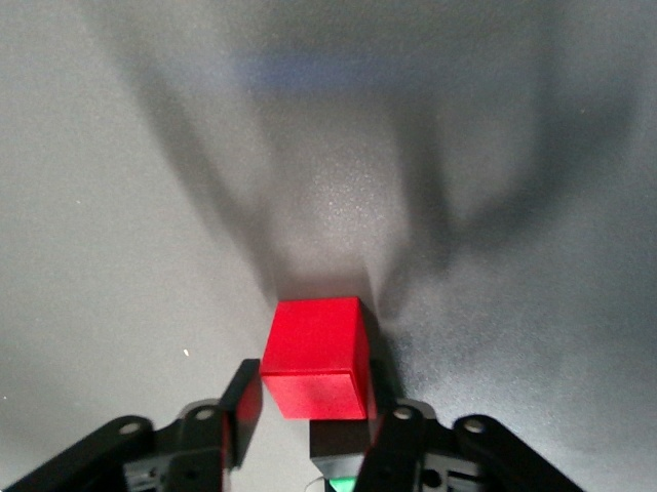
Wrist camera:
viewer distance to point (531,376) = 18 centimetres
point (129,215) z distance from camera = 15 centimetres
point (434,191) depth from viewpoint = 13 centimetres
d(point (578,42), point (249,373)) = 14 centimetres
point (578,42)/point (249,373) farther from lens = point (249,373)
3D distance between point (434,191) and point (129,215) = 11 centimetres
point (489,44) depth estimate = 10 centimetres
